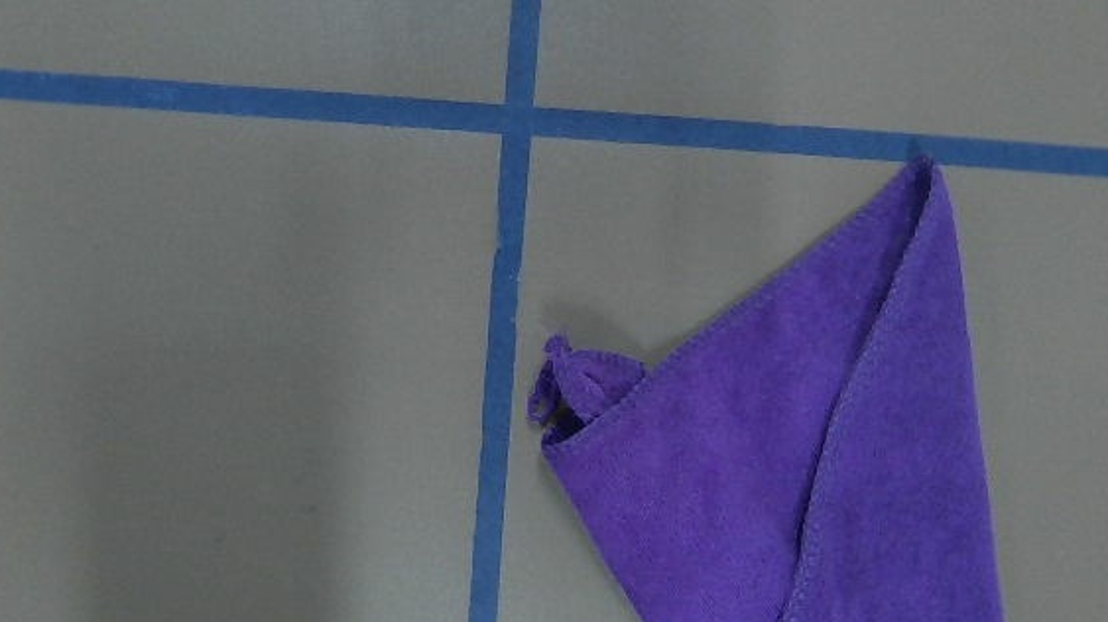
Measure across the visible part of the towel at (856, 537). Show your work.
Actual span ≈ 12.9 cm
Endpoints: (630, 599), (989, 502)
Span in the image = √((989 - 630)² + (599 - 502)²) = 372 px
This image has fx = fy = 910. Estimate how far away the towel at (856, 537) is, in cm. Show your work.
Depth = focal length · actual span / span in the image = 910 · 12.9 / 372 = 31.6 cm
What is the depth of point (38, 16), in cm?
30.0
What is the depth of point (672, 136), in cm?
30.7
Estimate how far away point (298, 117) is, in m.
0.30
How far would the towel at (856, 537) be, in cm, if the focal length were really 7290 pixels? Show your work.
Depth = focal length · actual span / span in the image = 7290 · 12.9 / 372 = 252.8 cm
